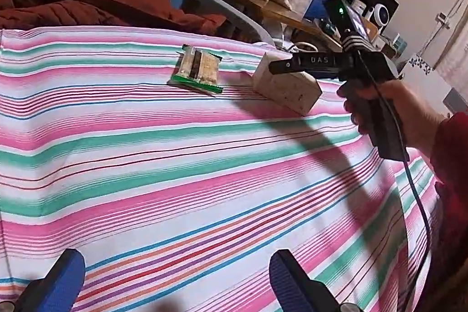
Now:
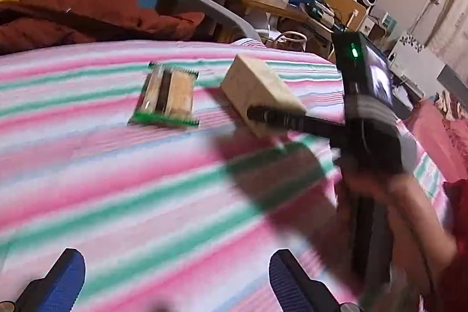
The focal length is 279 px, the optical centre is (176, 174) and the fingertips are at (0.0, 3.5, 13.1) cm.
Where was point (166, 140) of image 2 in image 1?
[198, 98]
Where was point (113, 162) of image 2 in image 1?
[154, 107]
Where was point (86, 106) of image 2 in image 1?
[132, 68]
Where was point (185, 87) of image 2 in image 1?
[212, 64]
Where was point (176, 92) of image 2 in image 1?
[205, 67]
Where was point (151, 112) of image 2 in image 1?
[186, 77]
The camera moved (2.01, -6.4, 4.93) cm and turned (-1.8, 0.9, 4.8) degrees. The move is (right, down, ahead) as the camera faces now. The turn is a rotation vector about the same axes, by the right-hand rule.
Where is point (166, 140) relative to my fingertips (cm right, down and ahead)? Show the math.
Match in image 1: (198, 98)
Lens distortion: small
With the camera's turn undone = (198, 98) rotated by (1.8, -0.9, -4.8) degrees = (187, 87)
Disparity in y = 87 − 140 = -53 px
Pixels from centre = 87 − 174 = -87 px
Depth = (focal length × move down − pixels from centre × move ahead) ÷ disparity = (279 × (-6.4) − (-87) × 4.93) ÷ (-53) = (-1785.6 − (-428.91)) ÷ (-53) = -1356.69 ÷ (-53) = 25.6 cm
Right of the camera = (x − centre x) × depth ÷ focal length = (166 − 176) × 25.6 ÷ 279 = -0.9 cm
Down from the camera = (y − centre y) × depth ÷ focal length = (140 − 174) × 25.6 ÷ 279 = -3.1 cm
Offset = (right, down, depth) − fingertips = (-0.9, -3.1, 25.6) − (0.0, 3.5, 13.1) = (-0.9, -6.6, 12.5) cm
Would the fingertips close on that exact spot? no
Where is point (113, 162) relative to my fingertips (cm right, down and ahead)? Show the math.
Match in image 1: (154, 107)
Lens distortion: small
With the camera's turn undone = (154, 107) rotated by (1.8, -0.9, -4.8) degrees = (143, 100)
Disparity in y = 100 − 162 = -62 px
Pixels from centre = 100 − 174 = -74 px
Depth = (focal length × move down − pixels from centre × move ahead) ÷ disparity = (279 × (-6.4) − (-74) × 4.93) ÷ (-62) = (-1785.6 − (-364.82)) ÷ (-62) = -1420.78 ÷ (-62) = 22.9 cm
Right of the camera = (x − centre x) × depth ÷ focal length = (113 − 176) × 22.9 ÷ 279 = -5.2 cm
Down from the camera = (y − centre y) × depth ÷ focal length = (162 − 174) × 22.9 ÷ 279 = -1.0 cm
Offset = (right, down, depth) − fingertips = (-5.2, -1.0, 22.9) − (0.0, 3.5, 13.1) = (-5.2, -4.5, 9.8) cm
Would the fingertips close on that exact spot? no
